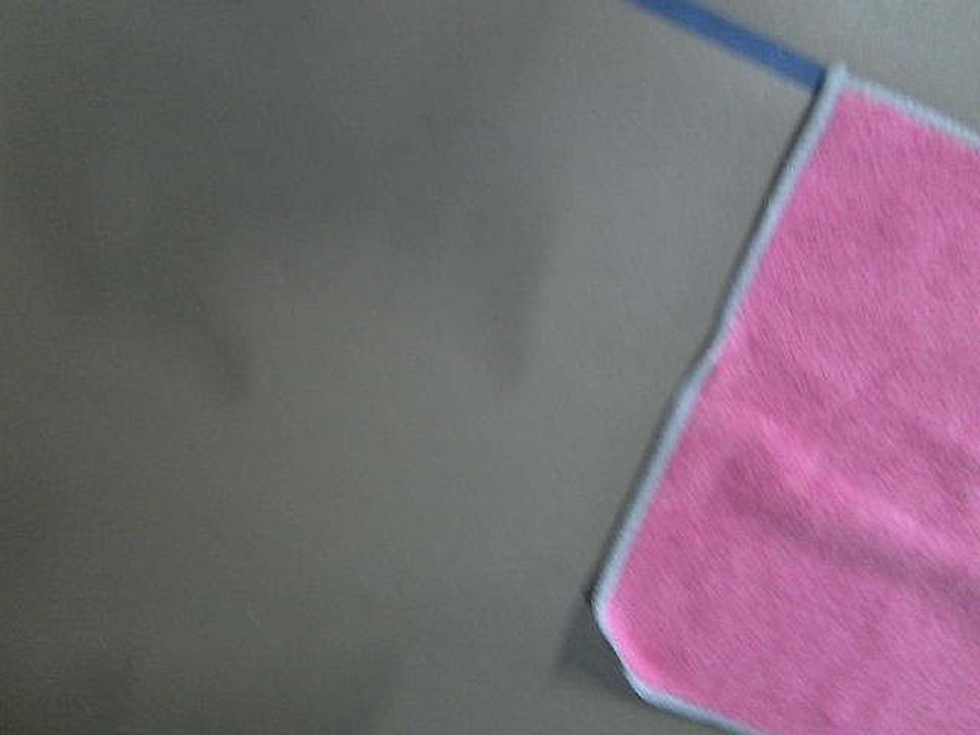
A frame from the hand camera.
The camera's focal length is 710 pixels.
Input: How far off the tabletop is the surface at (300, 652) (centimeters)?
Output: 0.0
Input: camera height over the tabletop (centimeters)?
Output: 25.1
